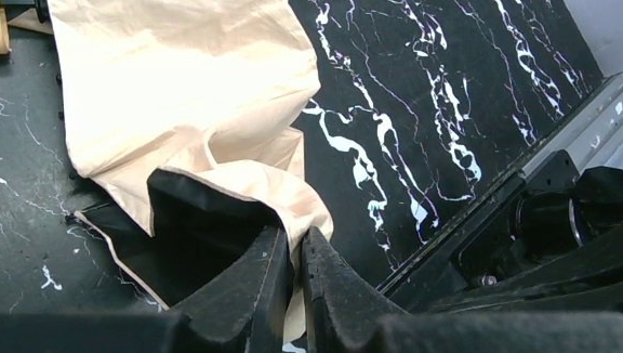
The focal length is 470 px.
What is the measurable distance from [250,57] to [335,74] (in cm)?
13.6

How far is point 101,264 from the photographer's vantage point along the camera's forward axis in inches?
10.42

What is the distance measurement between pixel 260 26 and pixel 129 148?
92 mm

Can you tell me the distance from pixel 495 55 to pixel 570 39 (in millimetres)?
141

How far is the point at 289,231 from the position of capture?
0.423 ft

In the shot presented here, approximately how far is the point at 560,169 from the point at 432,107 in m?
0.167

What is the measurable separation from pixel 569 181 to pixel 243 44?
38.6cm

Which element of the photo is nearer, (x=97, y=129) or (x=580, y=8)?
(x=97, y=129)

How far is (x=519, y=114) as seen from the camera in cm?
47.2

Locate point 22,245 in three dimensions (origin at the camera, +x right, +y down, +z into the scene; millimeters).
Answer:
(-157, 37, 248)

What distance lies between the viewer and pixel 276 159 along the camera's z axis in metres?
0.251

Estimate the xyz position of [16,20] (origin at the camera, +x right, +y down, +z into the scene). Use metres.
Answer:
(-0.169, -0.090, 0.261)

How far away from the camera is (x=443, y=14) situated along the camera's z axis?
44.7cm

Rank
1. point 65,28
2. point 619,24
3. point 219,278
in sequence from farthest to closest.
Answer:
point 619,24 → point 65,28 → point 219,278

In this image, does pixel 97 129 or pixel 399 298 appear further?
pixel 399 298

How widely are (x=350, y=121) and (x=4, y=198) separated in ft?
0.783

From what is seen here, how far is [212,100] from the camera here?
0.243 m

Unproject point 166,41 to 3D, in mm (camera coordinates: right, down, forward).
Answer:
(-77, -71, 244)

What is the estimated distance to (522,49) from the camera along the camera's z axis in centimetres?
49.6

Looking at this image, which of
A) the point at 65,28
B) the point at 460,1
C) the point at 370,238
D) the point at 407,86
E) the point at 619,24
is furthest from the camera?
the point at 619,24

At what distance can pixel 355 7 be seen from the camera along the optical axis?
396mm

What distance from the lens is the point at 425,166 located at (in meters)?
0.398

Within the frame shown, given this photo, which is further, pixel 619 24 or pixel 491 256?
pixel 619 24
